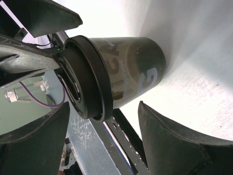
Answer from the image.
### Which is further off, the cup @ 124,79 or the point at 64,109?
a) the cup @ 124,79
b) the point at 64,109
a

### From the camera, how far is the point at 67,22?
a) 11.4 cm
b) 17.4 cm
b

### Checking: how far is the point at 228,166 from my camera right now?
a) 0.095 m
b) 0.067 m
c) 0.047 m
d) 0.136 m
c

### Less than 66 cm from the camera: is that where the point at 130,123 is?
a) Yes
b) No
a

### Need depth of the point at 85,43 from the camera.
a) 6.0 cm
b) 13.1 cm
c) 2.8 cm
b

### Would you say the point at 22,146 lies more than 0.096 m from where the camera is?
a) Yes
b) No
b

